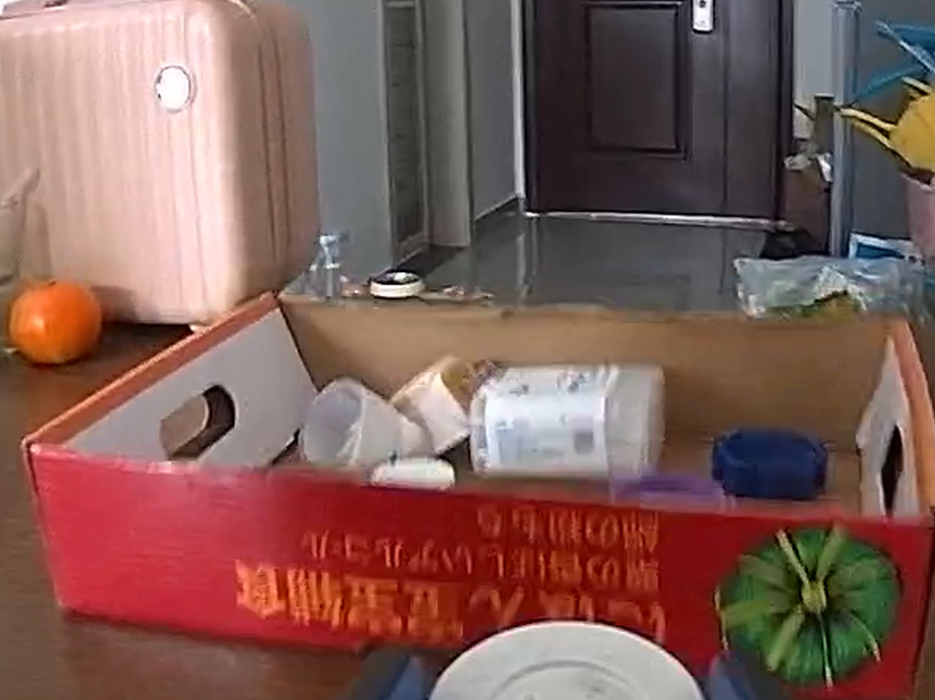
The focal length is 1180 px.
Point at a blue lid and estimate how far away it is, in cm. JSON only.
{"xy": [764, 463], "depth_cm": 52.0}
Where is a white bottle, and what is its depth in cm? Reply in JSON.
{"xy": [566, 418], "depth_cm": 52.0}
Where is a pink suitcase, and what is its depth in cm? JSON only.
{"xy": [114, 178], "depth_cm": 76.1}
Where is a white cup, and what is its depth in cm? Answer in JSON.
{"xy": [355, 431], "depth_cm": 52.4}
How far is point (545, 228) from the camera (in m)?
4.93
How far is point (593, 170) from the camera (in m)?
5.11
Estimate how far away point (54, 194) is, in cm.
77.3
